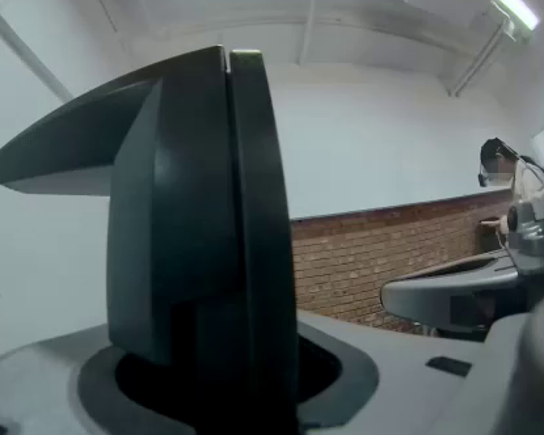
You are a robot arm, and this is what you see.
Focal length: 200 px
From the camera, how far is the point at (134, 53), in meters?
roughly 1.22 m
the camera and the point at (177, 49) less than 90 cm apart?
nope
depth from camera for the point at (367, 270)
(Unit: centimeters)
roughly 152 cm
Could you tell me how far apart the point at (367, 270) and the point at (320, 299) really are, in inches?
roughly 17 in
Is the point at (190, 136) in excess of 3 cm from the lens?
yep
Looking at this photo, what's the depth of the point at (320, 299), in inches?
roughly 57 in
